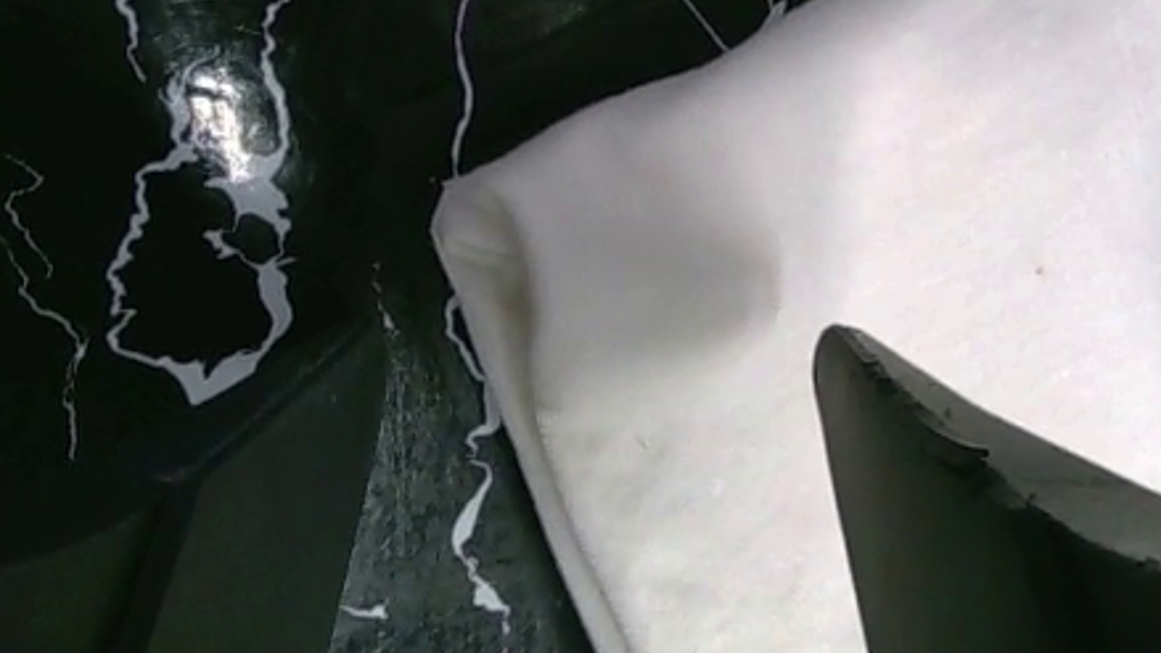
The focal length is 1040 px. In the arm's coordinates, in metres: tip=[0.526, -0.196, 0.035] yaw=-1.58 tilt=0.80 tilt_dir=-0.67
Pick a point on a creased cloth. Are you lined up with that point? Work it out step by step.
Creased cloth: pixel (1082, 149)
Going straight down, the gripper lands at: (593, 357)
Error right in the picture ≈ 0.094 m
Error up in the picture ≈ 0.024 m
Picture right, in the arm's axes = (cos(yaw), sin(yaw)) = (cos(-1.58), sin(-1.58)) = (-0.009, -1.000)
Picture up, in the arm's axes = (-sin(yaw), cos(yaw)) = (1.000, -0.009)
Move = error right * picture right + error up * picture up = 0.094 * (-0.009, -1.000) + 0.024 * (1.000, -0.009) = (0.023, -0.094) m
Goal = tip + move = (0.526, -0.196) + (0.023, -0.094) = (0.549, -0.290) m
Length of the move = sqrt(0.023^2 + (-0.094)^2) = 0.097 m
Lined up (within 0.02 m)? 0.097 >= 0.02, so no
